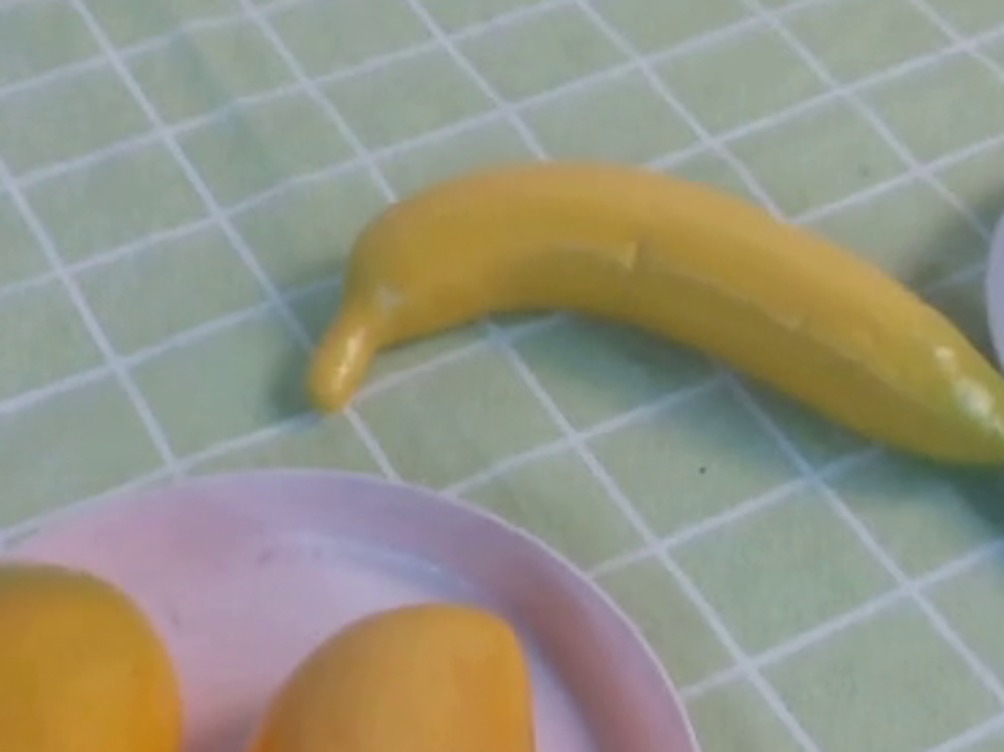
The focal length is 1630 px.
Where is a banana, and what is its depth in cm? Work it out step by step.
Position in the image: (648, 250)
Edges: (347, 277), (956, 328)
Apparent size = √((956 - 347)² + (328 - 277)²) = 611 px
Physical size ≈ 15.5 cm
Depth = focal length × physical size / apparent size = 1630 × 15.5 / 611 = 41.4 cm
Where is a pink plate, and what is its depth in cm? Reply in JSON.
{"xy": [250, 566], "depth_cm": 39.3}
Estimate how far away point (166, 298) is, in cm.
45.4
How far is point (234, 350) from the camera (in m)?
0.443
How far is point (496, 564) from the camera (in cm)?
39.2
